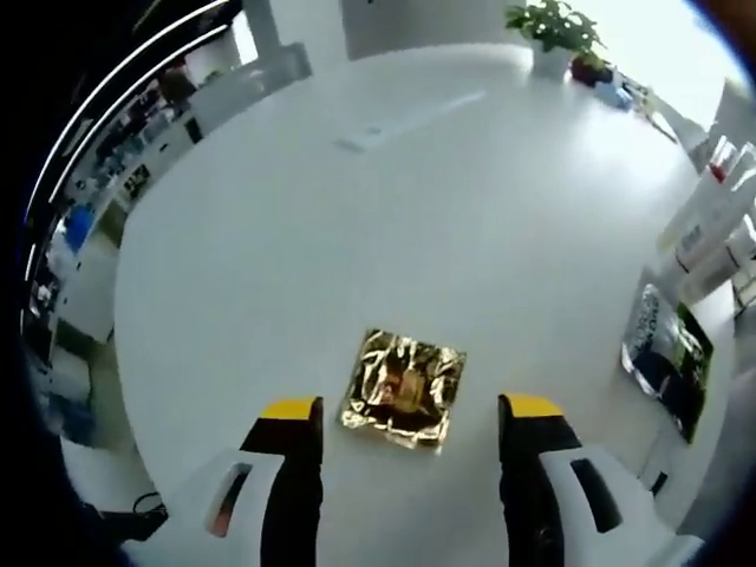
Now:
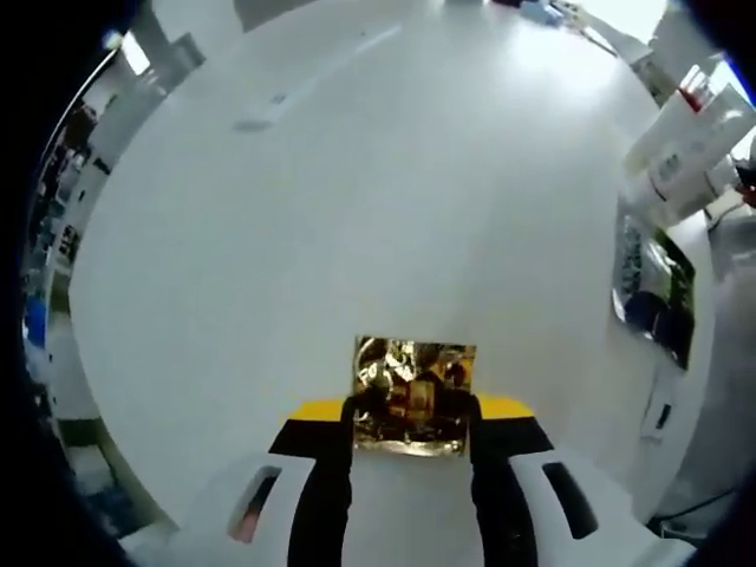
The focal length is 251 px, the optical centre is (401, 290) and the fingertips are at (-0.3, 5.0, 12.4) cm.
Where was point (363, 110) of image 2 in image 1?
[442, 159]
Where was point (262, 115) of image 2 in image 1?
[357, 140]
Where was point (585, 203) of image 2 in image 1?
[611, 268]
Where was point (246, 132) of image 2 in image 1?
[338, 150]
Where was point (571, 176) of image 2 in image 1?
[604, 244]
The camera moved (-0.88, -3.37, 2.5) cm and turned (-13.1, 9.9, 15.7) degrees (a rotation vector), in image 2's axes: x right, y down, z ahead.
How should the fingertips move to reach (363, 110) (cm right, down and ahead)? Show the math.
Same point in image 1: (442, 159)
Lens distortion: too large to triangulate
Depth by eye ≈ 16.7 cm
Right of the camera ≈ -3.2 cm
Down from the camera ≈ -14.9 cm
From the fingertips = (right, down, depth) - fingertips = (-3.2, -14.9, 16.7) - (-0.3, 5.0, 12.4) = (-2.9, -19.9, 4.3) cm
Between the fingers? no
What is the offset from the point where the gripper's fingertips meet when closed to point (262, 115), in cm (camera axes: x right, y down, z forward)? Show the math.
Same point in image 1: (357, 140)
Lens distortion: too large to triangulate
Depth by eye ≈ 17.4 cm
Right of the camera ≈ -13.8 cm
Down from the camera ≈ -17.4 cm
From the fingertips = (right, down, depth) - fingertips = (-13.8, -17.4, 17.4) - (-0.3, 5.0, 12.4) = (-13.5, -22.4, 5.0) cm
Between the fingers? no
